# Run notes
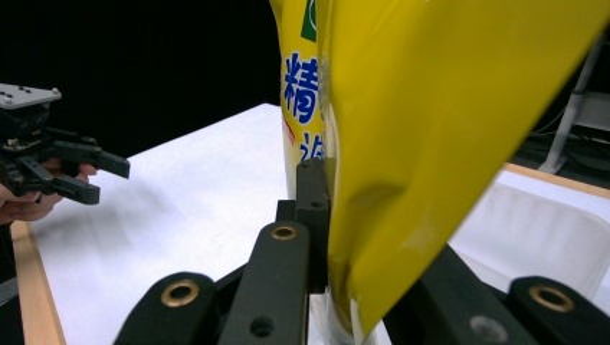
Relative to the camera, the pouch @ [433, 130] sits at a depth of 5 cm.
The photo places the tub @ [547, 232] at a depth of 24 cm.
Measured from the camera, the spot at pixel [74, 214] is 46 cm away.
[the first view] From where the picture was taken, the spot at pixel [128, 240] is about 40 cm away.
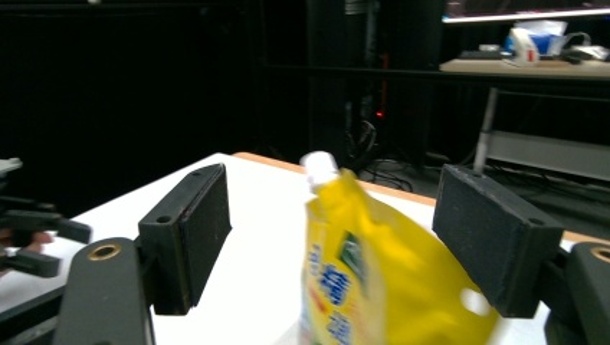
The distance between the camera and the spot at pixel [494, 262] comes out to 8 cm.
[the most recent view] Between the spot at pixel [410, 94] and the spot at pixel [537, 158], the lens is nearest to the spot at pixel [537, 158].
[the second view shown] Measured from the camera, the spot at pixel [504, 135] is 147 cm away.
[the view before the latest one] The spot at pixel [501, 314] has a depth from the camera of 5 cm.
